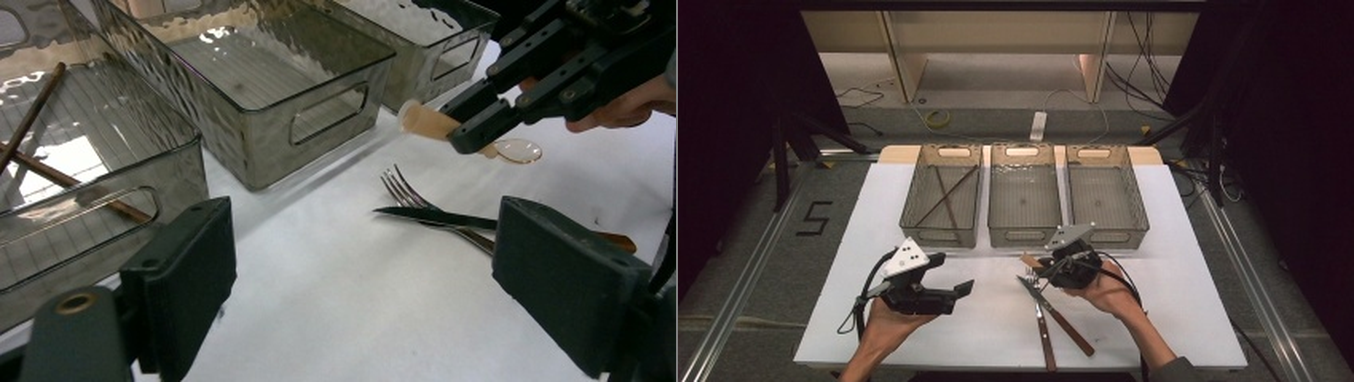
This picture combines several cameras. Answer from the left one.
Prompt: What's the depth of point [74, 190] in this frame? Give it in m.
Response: Around 0.156 meters.

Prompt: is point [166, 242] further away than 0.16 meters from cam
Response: no

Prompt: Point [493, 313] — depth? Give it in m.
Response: Estimated at 0.223 meters.

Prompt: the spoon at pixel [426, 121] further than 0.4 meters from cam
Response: no

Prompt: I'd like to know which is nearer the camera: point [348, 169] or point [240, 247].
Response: Point [240, 247] sits closer.

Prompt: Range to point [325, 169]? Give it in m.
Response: The depth is 0.295 meters.

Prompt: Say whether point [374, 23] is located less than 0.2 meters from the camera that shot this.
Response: no

